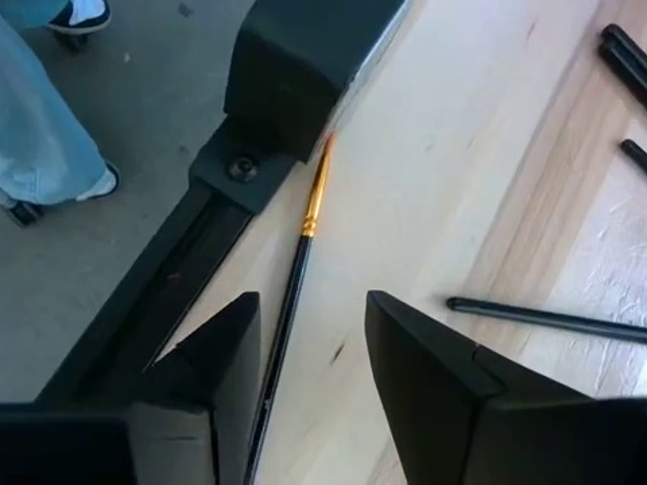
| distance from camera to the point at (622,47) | 16.8 cm |
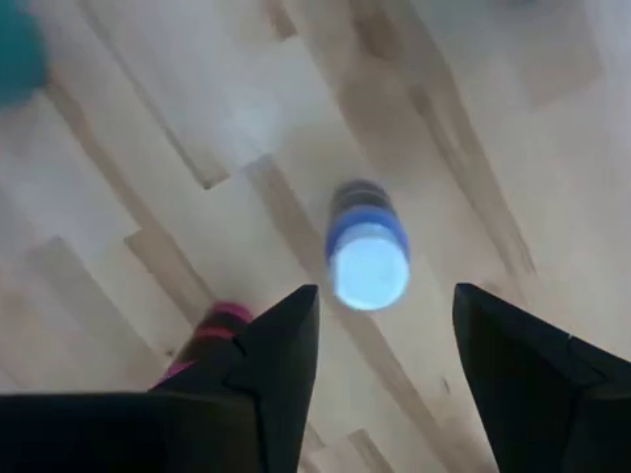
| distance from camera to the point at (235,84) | 22.7 cm |
